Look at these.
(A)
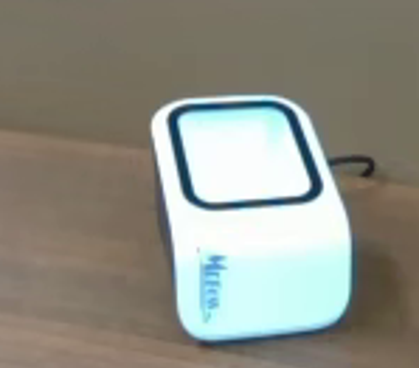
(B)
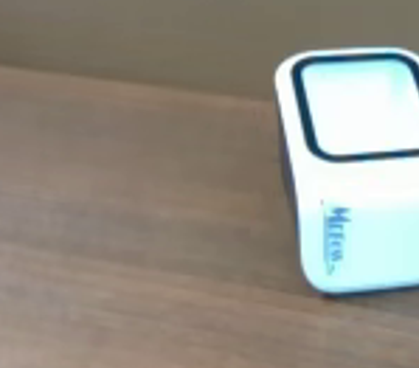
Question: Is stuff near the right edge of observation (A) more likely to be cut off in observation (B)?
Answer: yes

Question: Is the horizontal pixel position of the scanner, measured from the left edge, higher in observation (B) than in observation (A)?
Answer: yes

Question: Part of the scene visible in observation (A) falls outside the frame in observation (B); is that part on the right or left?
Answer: right

